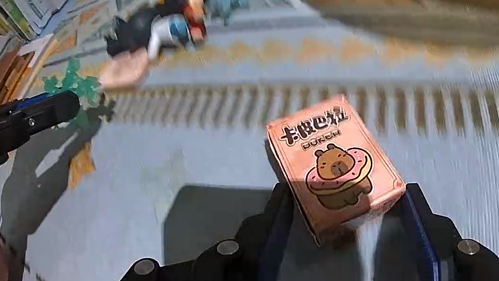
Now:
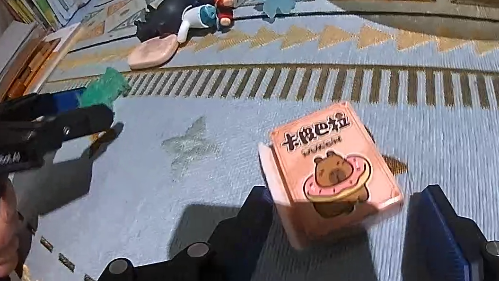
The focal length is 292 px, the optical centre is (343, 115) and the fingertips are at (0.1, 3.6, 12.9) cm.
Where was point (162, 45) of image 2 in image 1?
[133, 64]
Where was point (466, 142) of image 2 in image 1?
[457, 168]
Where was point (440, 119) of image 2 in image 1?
[430, 142]
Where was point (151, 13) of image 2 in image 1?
[120, 28]
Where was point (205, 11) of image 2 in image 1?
[174, 25]
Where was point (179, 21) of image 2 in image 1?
[148, 37]
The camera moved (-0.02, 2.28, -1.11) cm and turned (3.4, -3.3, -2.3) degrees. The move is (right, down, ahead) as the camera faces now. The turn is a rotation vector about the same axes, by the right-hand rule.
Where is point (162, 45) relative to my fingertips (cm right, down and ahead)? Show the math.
In image 1: (133, 64)
Lens distortion: large, but it mostly cancels out here
Without the rotation = (133, 64) rotated by (-3.4, 3.3, 2.3) degrees = (161, 76)
Shift in y = 76 - 45 = 31 px
Pixels from centre = 76 - 115 = -39 px
Depth = (focal length × move down - pixels from centre × move ahead) / shift = (292 × 2.28 - (-39) × (-1.11)) / 31 = (665.76 - 43.29) / 31 = 622.47 / 31 = 20.1 cm
Right of the camera ≈ -14.9 cm
Down from the camera ≈ -5.8 cm
From the fingertips = (right, down, depth) - fingertips = (-14.9, -5.8, 20.1) - (0.1, 3.6, 12.9) = (-15.0, -9.4, 7.2) cm
Between the fingers? no
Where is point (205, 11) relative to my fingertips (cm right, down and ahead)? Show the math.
In image 1: (174, 25)
Lens distortion: large, but it mostly cancels out here
Without the rotation = (174, 25) rotated by (-3.4, 3.3, 2.3) degrees = (201, 40)
Shift in y = 40 - 11 = 29 px
Pixels from centre = 40 - 115 = -75 px
Depth = (focal length × move down - pixels from centre × move ahead) / shift = (292 × 2.28 - (-75) × (-1.11)) / 29 = (665.76 - 83.25) / 29 = 582.51 / 29 = 20.1 cm
Right of the camera ≈ -10.9 cm
Down from the camera ≈ -8.2 cm
From the fingertips = (right, down, depth) - fingertips = (-10.9, -8.2, 20.1) - (0.1, 3.6, 12.9) = (-11.0, -11.8, 7.2) cm
Between the fingers? no
